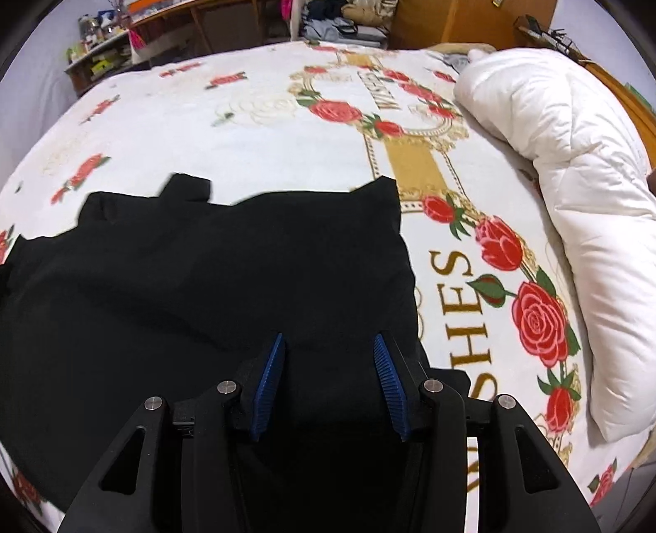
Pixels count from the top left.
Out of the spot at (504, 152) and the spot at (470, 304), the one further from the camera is the spot at (504, 152).
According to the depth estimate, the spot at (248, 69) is 54cm from the camera.
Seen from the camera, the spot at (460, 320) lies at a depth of 23cm.
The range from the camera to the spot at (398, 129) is 39cm.
